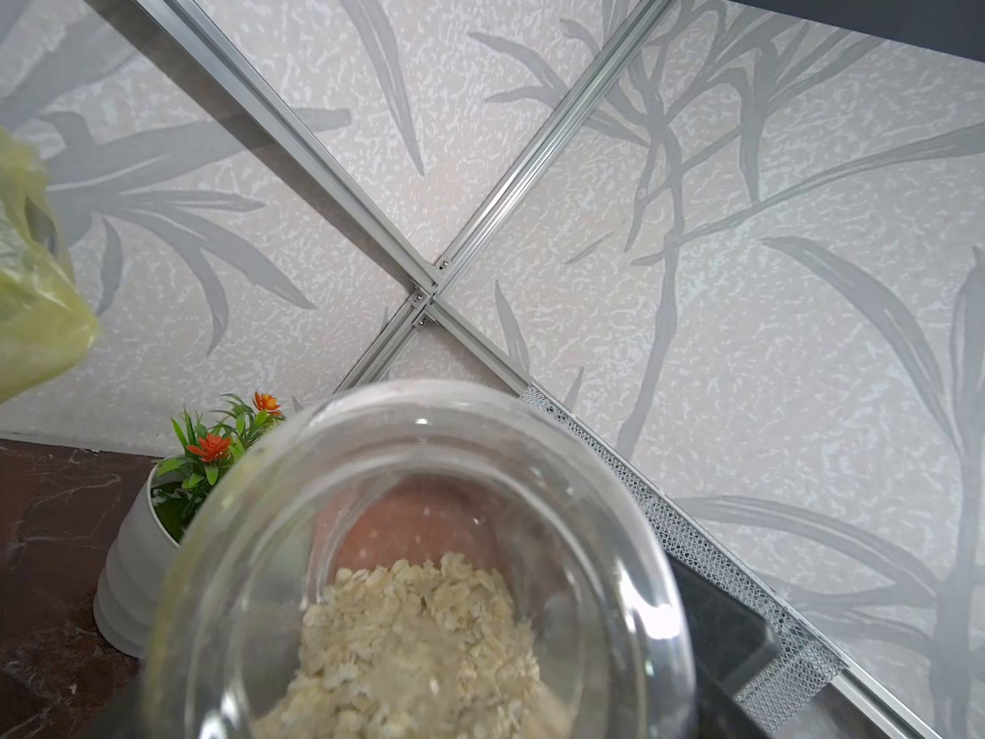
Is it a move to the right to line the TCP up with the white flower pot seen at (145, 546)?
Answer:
no
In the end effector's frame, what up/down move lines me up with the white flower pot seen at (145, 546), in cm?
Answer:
down by 15.0 cm
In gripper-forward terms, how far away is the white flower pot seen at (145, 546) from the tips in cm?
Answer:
~17.0 cm
